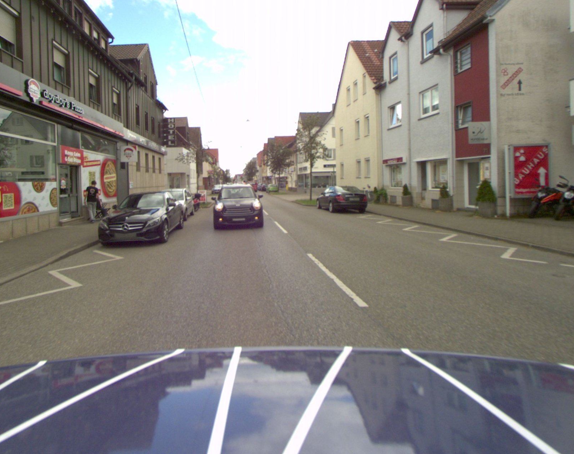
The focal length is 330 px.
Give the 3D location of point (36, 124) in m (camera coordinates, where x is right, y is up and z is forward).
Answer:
(-8.48, 3.41, 9.53)

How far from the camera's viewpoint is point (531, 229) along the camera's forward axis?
1128cm

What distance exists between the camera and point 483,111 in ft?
43.7

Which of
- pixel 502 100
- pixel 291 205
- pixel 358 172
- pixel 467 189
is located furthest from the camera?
pixel 358 172

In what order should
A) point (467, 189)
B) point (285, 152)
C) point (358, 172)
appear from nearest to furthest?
point (467, 189) → point (358, 172) → point (285, 152)

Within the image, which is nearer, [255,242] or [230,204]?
[255,242]

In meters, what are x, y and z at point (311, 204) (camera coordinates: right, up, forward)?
(1.55, 1.68, 23.58)

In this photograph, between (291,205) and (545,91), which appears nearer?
(545,91)

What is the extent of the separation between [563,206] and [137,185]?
20.0 metres

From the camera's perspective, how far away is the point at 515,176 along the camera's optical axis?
12.4 meters

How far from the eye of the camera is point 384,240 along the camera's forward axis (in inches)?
396

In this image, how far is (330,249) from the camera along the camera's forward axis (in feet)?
28.3

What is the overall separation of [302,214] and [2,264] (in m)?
13.1

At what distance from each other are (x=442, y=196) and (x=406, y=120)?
18.0ft

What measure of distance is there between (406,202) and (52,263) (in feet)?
54.3

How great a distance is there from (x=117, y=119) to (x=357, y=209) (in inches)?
529

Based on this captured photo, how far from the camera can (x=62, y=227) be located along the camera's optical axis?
1083cm

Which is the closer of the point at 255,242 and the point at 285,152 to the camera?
the point at 255,242

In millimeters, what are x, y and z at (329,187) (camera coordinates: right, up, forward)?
(5026, 5164, 41952)

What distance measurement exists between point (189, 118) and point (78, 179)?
32928 millimetres

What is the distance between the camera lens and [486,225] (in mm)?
12322

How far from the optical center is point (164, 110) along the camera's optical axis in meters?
26.8

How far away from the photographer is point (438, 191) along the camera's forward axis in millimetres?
16541
